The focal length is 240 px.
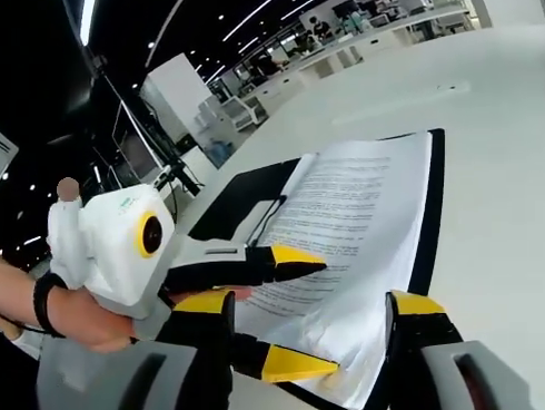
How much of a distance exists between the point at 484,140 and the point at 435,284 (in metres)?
0.17

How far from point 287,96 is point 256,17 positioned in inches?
152.70

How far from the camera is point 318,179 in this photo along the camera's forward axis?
301mm

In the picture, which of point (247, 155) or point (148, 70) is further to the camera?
point (148, 70)

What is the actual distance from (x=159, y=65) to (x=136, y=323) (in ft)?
17.86

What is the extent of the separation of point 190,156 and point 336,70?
224.9cm

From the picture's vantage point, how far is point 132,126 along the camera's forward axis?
0.55 meters

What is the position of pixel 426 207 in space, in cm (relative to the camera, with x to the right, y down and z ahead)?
(13.4, 0.4, 17.3)

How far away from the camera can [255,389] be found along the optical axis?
0.15 metres

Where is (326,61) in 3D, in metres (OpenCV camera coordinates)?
(0.665, -1.902, 2.646)

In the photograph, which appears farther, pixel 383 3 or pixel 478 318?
pixel 383 3

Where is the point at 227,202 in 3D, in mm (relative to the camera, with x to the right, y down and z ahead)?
(-95, -5, 490)

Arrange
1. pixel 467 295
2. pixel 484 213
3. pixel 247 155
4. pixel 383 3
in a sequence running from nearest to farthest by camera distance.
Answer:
pixel 467 295 → pixel 484 213 → pixel 247 155 → pixel 383 3

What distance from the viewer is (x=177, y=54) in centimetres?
412.5

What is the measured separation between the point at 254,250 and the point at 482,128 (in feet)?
0.93

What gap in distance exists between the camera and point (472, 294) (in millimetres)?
102

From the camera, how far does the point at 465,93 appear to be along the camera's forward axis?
0.24 m

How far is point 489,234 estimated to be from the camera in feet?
0.38

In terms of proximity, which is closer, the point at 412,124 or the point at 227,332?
the point at 227,332

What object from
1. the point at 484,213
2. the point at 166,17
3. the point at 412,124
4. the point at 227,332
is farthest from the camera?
the point at 166,17

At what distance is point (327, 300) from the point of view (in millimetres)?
167

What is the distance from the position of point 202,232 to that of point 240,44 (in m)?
5.91

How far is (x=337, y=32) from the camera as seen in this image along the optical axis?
169.96 inches
